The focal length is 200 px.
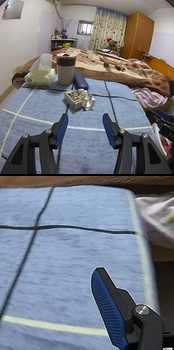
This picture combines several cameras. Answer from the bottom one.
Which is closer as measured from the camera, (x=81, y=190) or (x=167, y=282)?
(x=81, y=190)

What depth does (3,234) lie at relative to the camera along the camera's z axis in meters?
0.285

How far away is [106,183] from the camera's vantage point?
1.454ft

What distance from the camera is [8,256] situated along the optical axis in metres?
0.256

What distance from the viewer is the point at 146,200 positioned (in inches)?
18.07

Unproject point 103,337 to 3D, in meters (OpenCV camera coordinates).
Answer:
(0.019, 0.073, 0.185)

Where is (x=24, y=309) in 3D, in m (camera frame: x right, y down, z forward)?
(-0.065, 0.053, 0.203)

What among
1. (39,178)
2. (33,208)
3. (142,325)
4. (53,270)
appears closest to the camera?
(142,325)

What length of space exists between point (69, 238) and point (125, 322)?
0.210 m

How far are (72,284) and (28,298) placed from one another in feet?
0.172

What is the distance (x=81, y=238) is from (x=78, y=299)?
3.82 inches

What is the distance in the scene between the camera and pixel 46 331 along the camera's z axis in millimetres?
187

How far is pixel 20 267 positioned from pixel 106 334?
13.6cm

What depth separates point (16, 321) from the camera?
193 millimetres

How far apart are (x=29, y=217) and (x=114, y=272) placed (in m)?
0.171

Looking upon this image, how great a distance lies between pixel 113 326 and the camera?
0.087 meters

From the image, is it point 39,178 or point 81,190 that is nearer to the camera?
point 81,190

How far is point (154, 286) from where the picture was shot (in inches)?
9.21

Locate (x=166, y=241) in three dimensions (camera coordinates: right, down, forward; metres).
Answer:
(0.206, -0.045, 0.475)

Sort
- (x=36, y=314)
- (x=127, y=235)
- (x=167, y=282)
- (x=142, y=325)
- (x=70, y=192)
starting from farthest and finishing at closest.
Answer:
(x=167, y=282), (x=70, y=192), (x=127, y=235), (x=36, y=314), (x=142, y=325)

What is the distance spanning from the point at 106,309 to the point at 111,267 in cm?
15.0

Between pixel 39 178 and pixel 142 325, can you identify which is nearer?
pixel 142 325

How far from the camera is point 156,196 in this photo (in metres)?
0.470
